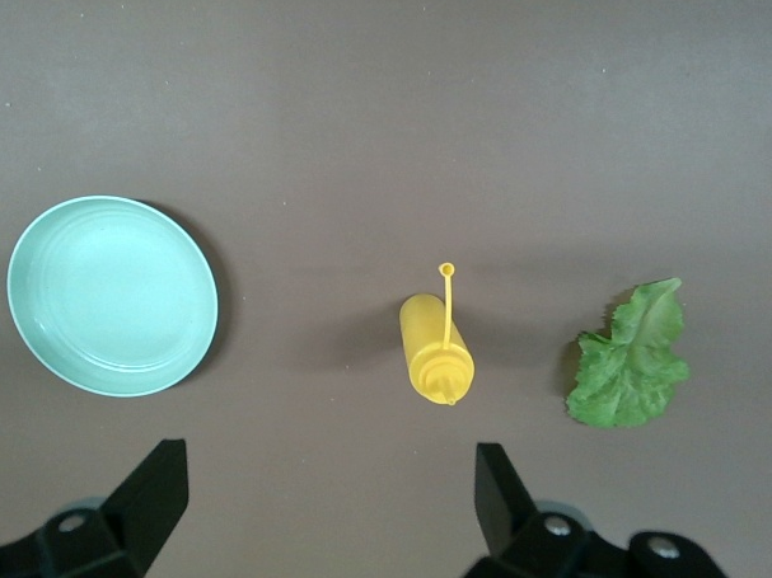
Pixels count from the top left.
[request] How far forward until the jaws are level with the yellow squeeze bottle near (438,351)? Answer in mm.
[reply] It's 187 mm.
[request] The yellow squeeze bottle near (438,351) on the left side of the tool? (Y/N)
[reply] N.
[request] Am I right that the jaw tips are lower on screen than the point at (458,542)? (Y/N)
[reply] N.
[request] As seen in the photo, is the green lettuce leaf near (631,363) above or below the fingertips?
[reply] In the photo, the green lettuce leaf near (631,363) is above the fingertips.
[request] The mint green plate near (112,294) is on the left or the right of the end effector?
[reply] Looks like left.
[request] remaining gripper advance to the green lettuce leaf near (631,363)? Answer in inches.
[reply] 12.8 in more.
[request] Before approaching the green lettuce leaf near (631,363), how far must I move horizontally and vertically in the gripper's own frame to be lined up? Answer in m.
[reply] You'd move 0.281 m to the right and 0.069 m down.
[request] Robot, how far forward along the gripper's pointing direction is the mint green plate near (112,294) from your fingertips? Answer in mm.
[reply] That'd be 325 mm.
